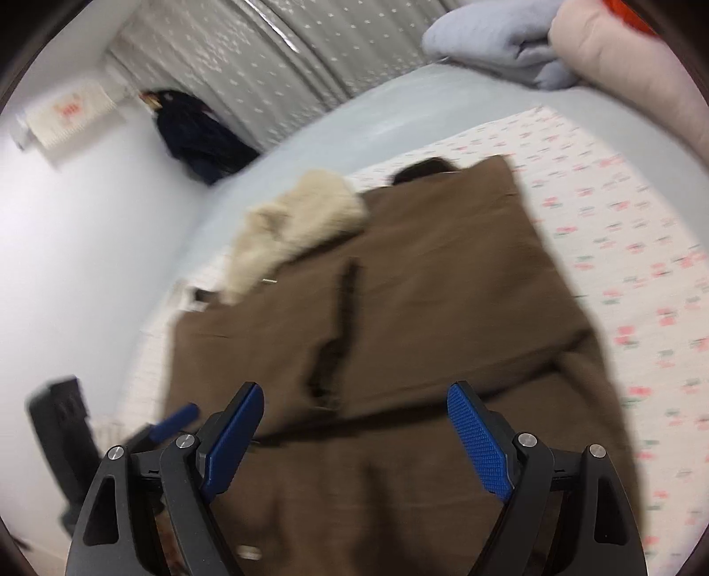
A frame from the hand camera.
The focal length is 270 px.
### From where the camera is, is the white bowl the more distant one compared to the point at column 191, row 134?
not in view

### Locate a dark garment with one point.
column 195, row 129

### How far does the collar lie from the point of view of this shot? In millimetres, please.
about 354 mm

